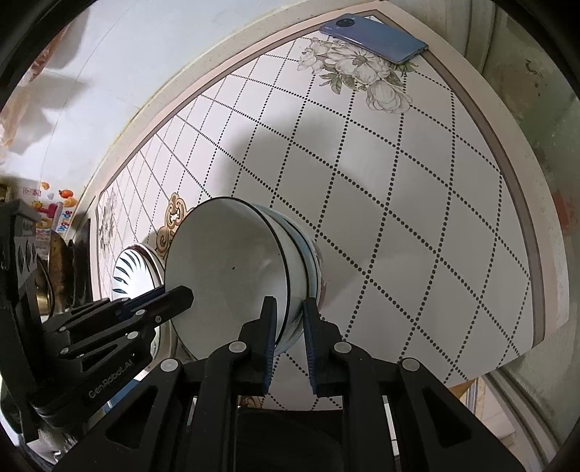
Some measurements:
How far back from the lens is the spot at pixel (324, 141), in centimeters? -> 20.8 cm
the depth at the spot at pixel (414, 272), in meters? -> 0.167 m
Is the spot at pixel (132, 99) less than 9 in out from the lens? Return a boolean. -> false
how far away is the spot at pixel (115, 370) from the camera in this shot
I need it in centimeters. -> 7.4 cm
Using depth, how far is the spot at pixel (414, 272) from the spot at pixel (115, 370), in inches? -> 8.6 in
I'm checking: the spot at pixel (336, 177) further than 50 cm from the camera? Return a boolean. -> false
